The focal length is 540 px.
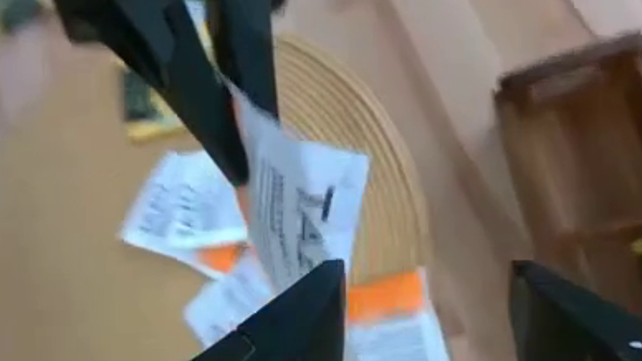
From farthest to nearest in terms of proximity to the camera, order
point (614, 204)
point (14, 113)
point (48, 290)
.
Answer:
point (14, 113) > point (48, 290) > point (614, 204)

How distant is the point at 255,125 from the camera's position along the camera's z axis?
14.1 centimetres

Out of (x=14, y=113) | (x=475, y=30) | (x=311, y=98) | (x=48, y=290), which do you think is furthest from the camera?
(x=14, y=113)

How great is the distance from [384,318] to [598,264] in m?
0.120

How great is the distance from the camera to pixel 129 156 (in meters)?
0.394

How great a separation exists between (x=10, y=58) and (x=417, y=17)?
1.070 ft

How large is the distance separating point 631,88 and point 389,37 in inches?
5.94

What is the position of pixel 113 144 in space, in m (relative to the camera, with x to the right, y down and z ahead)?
(-0.145, -0.025, 0.402)

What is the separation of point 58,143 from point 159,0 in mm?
308

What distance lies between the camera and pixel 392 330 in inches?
11.67

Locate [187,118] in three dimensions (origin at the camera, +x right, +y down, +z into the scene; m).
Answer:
(-0.036, -0.017, 0.157)

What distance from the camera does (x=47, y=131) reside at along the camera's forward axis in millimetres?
426

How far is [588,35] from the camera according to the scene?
306 mm

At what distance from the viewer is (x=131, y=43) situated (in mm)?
175

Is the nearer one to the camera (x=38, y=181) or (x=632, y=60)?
(x=632, y=60)

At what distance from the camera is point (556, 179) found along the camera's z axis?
288mm

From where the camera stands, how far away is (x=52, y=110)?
0.429 meters

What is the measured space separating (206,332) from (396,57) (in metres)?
0.209

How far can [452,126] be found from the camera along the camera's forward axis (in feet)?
1.056

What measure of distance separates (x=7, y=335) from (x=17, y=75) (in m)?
0.198

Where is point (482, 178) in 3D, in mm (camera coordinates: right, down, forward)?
(95, -2, 309)

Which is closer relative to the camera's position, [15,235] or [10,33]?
[15,235]

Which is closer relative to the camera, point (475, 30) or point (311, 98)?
point (475, 30)
